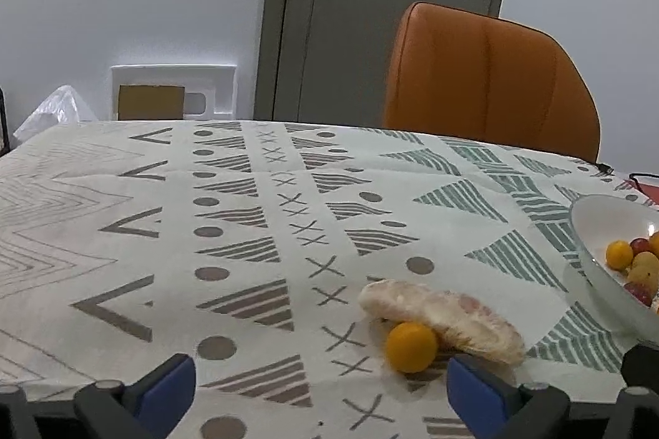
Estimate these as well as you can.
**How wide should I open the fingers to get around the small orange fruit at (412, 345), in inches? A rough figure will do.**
Around 1 inch across.

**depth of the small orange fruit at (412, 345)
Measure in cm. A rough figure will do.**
That's 21 centimeters.

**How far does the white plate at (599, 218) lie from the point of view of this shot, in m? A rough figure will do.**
Somewhere near 0.33 meters.

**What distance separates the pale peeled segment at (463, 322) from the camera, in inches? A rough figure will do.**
Its depth is about 9 inches.

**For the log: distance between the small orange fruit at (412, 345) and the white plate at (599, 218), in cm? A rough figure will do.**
The distance is about 24 centimeters.

